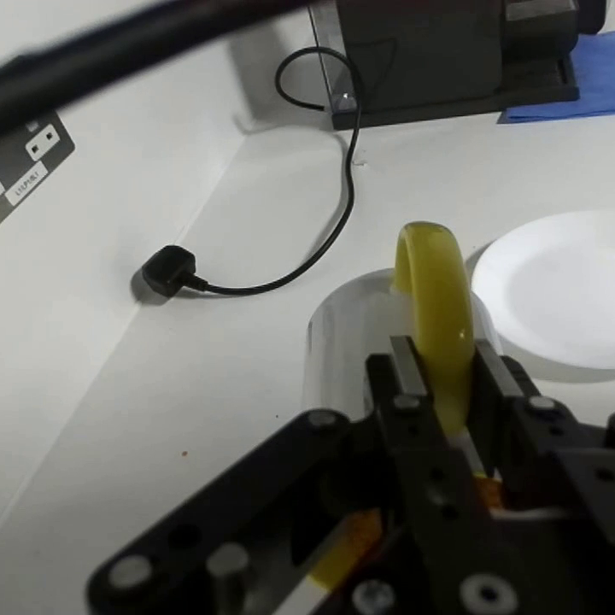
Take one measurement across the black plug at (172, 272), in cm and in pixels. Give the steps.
Real span ≈ 5.1 cm
Opposite edges: (147, 284), (194, 263)
Span in the image = √((194 − 147)² + (284 − 263)²) = 51 px
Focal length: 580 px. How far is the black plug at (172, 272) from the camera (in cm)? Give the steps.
Depth = focal length × real span / span in the image = 580 × 5.1 / 51 = 58.0 cm
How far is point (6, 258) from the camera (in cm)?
45.7
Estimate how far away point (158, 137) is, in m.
0.657
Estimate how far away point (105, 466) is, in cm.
46.4
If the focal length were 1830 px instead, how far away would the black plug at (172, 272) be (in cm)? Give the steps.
Depth = focal length × real span / span in the image = 1830 × 5.1 / 51 = 183.0 cm
